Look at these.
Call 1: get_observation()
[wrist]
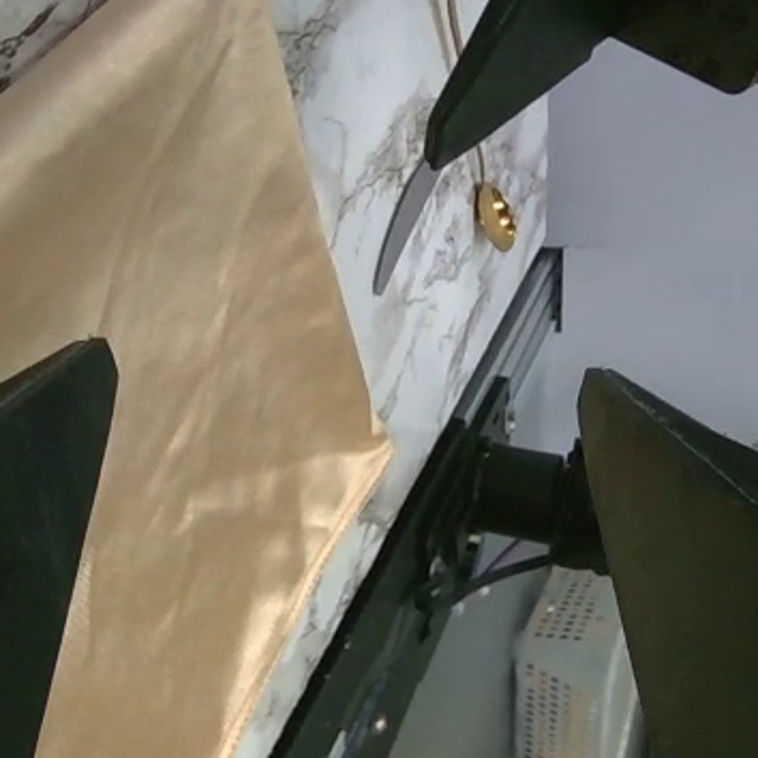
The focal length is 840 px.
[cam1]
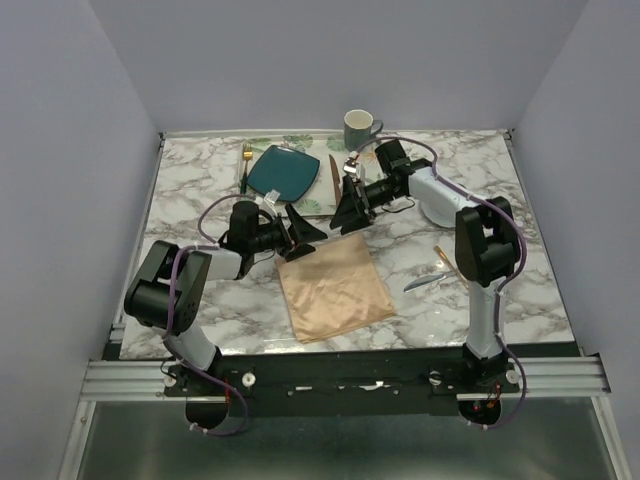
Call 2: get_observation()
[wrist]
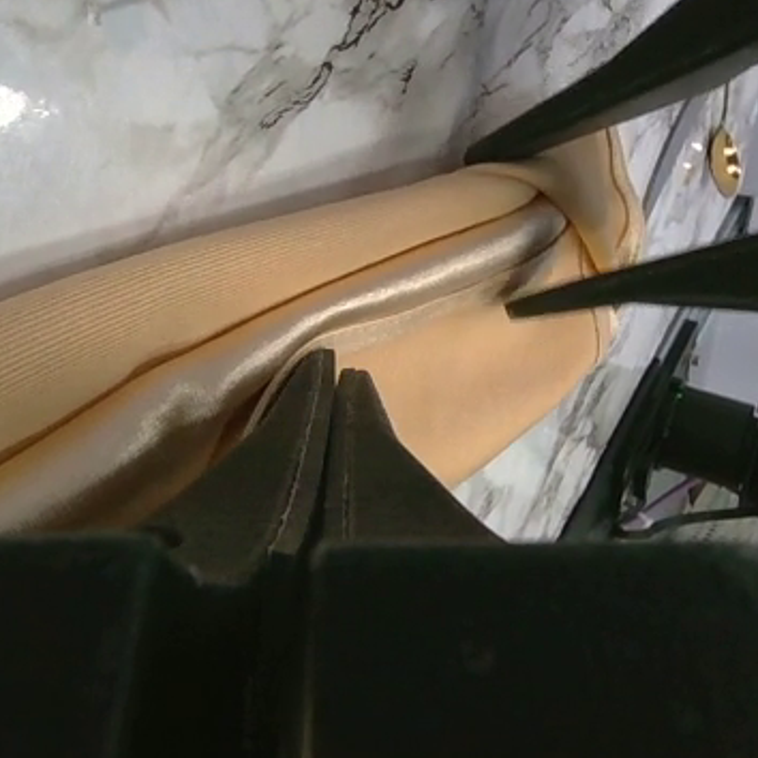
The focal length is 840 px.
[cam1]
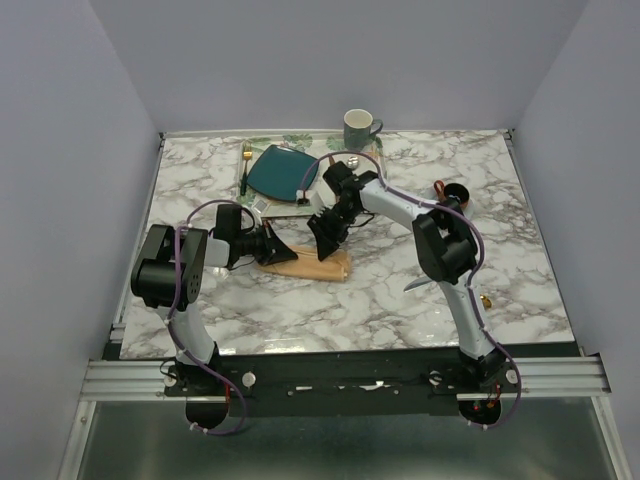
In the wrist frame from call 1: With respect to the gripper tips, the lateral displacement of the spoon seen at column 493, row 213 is 83mm to the right.
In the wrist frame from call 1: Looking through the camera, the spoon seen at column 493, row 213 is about 556mm away.
